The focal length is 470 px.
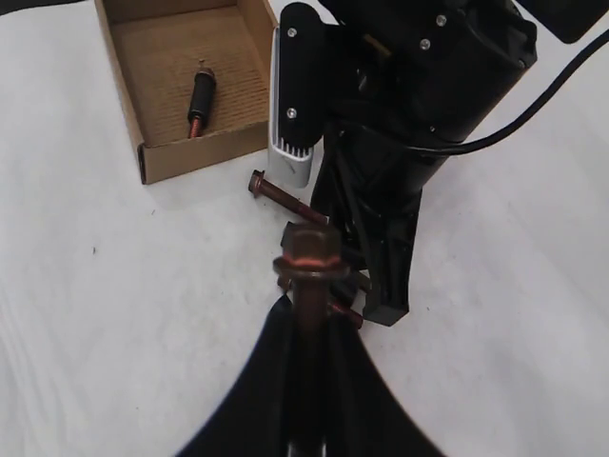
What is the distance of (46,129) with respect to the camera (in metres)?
0.368

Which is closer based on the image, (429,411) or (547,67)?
(429,411)

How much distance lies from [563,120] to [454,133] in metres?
0.317

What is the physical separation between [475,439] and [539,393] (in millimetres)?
59

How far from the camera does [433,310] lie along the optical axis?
333 mm

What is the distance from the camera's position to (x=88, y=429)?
0.284 metres

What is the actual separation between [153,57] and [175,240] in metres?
0.158

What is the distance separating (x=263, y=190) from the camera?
34.9 cm

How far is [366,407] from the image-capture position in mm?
82

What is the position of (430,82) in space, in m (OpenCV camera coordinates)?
(0.057, -0.058, 0.216)

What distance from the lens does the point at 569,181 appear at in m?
0.432

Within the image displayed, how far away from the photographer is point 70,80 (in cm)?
38.7

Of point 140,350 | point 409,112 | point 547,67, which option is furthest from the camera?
point 547,67

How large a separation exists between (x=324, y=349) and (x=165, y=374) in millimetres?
236

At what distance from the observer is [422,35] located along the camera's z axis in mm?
212

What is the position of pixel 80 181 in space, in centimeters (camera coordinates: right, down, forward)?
(-17.0, -2.0, 35.8)

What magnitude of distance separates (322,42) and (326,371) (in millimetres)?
157

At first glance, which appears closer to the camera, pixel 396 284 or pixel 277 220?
pixel 396 284

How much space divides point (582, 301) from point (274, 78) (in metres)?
0.302

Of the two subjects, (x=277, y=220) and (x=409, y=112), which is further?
(x=277, y=220)

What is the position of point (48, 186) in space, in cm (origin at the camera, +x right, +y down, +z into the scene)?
(-19.0, -1.6, 35.0)

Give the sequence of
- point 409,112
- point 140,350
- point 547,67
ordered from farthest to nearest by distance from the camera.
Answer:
point 547,67 > point 140,350 > point 409,112

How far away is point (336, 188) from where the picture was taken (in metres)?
0.276
